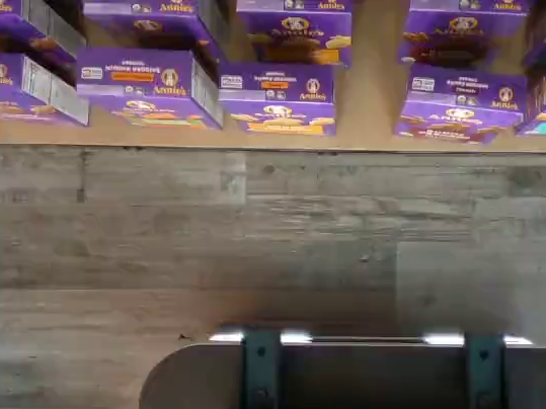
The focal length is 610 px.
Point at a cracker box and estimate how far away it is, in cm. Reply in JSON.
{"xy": [290, 30], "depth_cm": 76.5}
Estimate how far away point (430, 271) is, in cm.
98.9
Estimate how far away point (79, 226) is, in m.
1.004
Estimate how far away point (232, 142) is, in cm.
93.0
